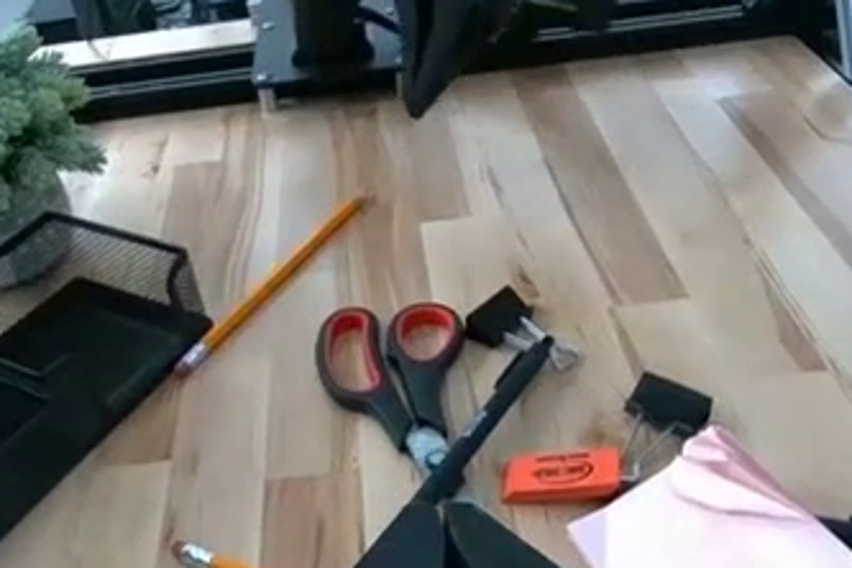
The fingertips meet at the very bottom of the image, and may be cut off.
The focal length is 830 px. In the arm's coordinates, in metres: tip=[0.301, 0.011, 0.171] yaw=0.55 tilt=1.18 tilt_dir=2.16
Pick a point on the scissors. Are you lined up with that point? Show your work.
Scissors: pixel (405, 369)
Going straight down, the gripper lands: below the image
Offset right in the image ≈ -0.017 m
Offset up in the image ≈ 0.238 m
Image right, in the arm's axes = (cos(yaw), sin(yaw)) = (cos(0.55), sin(0.55)) = (0.853, 0.523)
Image up, in the arm's axes = (-sin(yaw), cos(yaw)) = (-0.523, 0.853)
Move = offset right × image right + offset up × image up = -0.017 × (0.853, 0.523) + 0.238 × (-0.523, 0.853) = (-0.139, 0.194) m
Target = tip + move = (0.301, 0.011) + (-0.139, 0.194) = (0.162, 0.205) m
Distance to move = √((-0.139)² + 0.194²) = 0.239 m
Lined up (within 0.02 m)? 0.239 ≥ 0.02, so no
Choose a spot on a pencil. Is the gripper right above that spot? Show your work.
Pencil: pixel (313, 244)
Going straight down, the gripper lands: below the image
Offset right in the image ≈ -0.069 m
Offset up in the image ≈ 0.359 m
Image right, in the arm's axes = (cos(yaw), sin(yaw)) = (cos(0.55), sin(0.55)) = (0.853, 0.523)
Image up, in the arm's axes = (-sin(yaw), cos(yaw)) = (-0.523, 0.853)
Move = offset right × image right + offset up × image up = -0.069 × (0.853, 0.523) + 0.359 × (-0.523, 0.853) = (-0.247, 0.270) m
Target = tip + move = (0.301, 0.011) + (-0.247, 0.270) = (0.054, 0.281) m
Distance to move = √((-0.247)² + 0.270²) = 0.366 m
Lined up (within 0.02 m)? 0.366 ≥ 0.02, so no
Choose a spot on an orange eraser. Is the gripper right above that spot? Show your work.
Orange eraser: pixel (574, 474)
Going straight down, the gripper lands: below the image
Offset right in the image ≈ 0.050 m
Offset up in the image ≈ 0.164 m
Image right, in the arm's axes = (cos(yaw), sin(yaw)) = (cos(0.55), sin(0.55)) = (0.853, 0.523)
Image up, in the arm's axes = (-sin(yaw), cos(yaw)) = (-0.523, 0.853)
Move = offset right × image right + offset up × image up = 0.050 × (0.853, 0.523) + 0.164 × (-0.523, 0.853) = (-0.043, 0.166) m
Target = tip + move = (0.301, 0.011) + (-0.043, 0.166) = (0.258, 0.177) m
Distance to move = √((-0.043)² + 0.166²) = 0.171 m
Lined up (within 0.02 m)? 0.171 ≥ 0.02, so no
